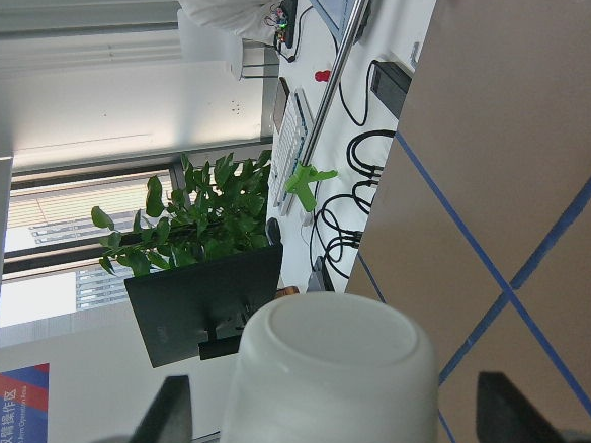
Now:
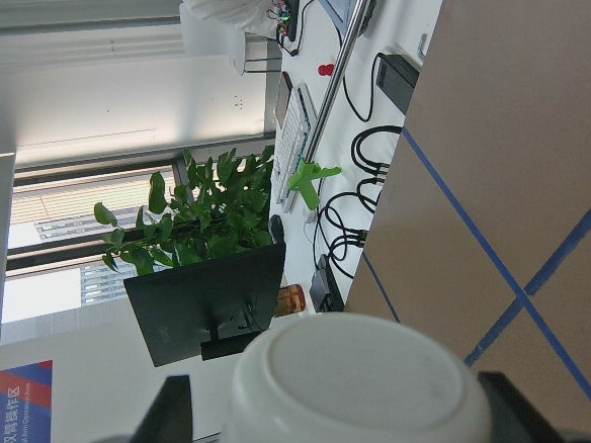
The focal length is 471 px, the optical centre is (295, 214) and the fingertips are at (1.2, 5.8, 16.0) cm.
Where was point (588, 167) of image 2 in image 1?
[568, 167]
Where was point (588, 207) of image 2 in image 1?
[567, 205]
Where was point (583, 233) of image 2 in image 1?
[563, 228]
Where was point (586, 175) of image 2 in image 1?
[566, 174]
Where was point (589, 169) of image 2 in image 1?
[569, 168]
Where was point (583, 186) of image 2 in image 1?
[563, 185]
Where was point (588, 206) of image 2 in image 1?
[568, 204]
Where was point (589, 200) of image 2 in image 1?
[569, 198]
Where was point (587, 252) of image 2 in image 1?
[567, 246]
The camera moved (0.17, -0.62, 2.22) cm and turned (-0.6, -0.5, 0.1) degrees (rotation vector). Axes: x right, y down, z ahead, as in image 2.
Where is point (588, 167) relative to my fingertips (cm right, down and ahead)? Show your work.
In image 1: (568, 167)
Lens distortion: small, but the point shifts too little to triangulate reliably
Depth by eye ≈ 32.7 cm
Right of the camera = (x − centre x) × depth / focal length = (588 − 295) × 32.7 / 471 = 20.3 cm
Down from the camera = (y − centre y) × depth / focal length = (167 − 214) × 32.7 / 471 = -3.3 cm
Offset = (right, down, depth) − fingertips = (20.3, -3.3, 32.7) − (1.2, 5.8, 16.0) = (19.1, -9.1, 16.7) cm
Between the fingers? no
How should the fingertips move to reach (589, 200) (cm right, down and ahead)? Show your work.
In image 1: (569, 198)
Lens distortion: small, but the point shifts too little to triangulate reliably
Depth by eye ≈ 33.0 cm
Right of the camera = (x − centre x) × depth / focal length = (589 − 295) × 33.0 / 471 = 20.6 cm
Down from the camera = (y − centre y) × depth / focal length = (200 − 214) × 33.0 / 471 = -1.0 cm
Offset = (right, down, depth) − fingertips = (20.6, -1.0, 33.0) − (1.2, 5.8, 16.0) = (19.4, -6.8, 17.0) cm
Between the fingers? no
